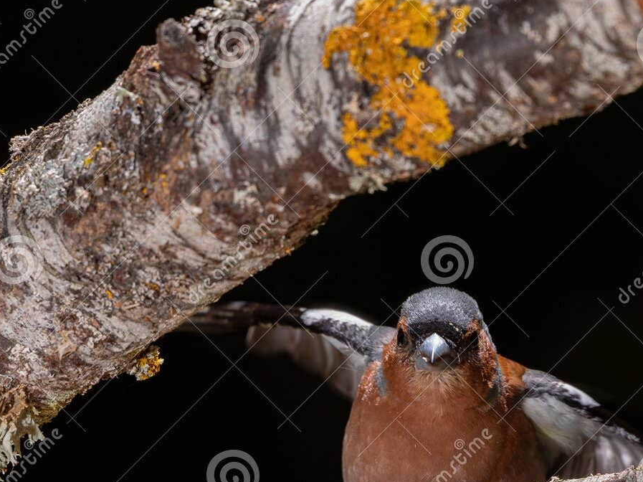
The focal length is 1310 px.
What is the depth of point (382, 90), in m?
0.248
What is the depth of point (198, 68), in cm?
26.0
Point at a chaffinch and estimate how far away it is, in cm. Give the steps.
Location: (435, 407)
Opposite edges: (194, 320), (638, 462)
Apparent size = sqrt((638 - 194)**2 + (462 - 320)**2) = 466 px
Physical size ~ 14.0 cm
Depth = focal length * physical size / apparent size = 1310 * 14.0 / 466 = 39.4 cm
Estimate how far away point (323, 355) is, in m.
0.454
